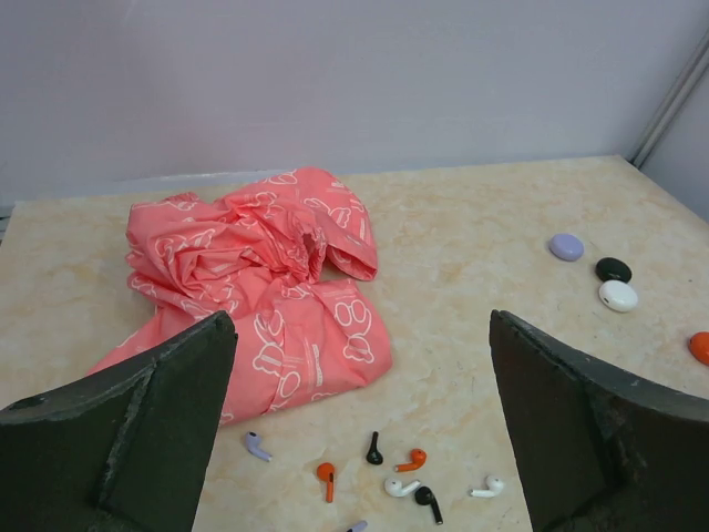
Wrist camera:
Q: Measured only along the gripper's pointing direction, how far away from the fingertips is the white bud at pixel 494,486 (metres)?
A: The white bud at pixel 494,486 is 0.020 metres ahead.
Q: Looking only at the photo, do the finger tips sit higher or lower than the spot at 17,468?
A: The finger tips are higher in the photo.
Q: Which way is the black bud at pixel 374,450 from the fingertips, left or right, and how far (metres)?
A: About 0.012 metres right, I think.
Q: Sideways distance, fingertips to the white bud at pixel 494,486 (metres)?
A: From here, 0.123 metres right.
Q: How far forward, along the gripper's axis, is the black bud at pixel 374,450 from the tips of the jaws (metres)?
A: Roughly 0.048 metres.
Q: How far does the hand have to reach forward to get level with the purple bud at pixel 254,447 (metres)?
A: About 0.046 metres along the axis.
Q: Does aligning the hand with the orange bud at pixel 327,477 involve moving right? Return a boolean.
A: False
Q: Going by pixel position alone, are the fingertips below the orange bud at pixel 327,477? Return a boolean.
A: False.
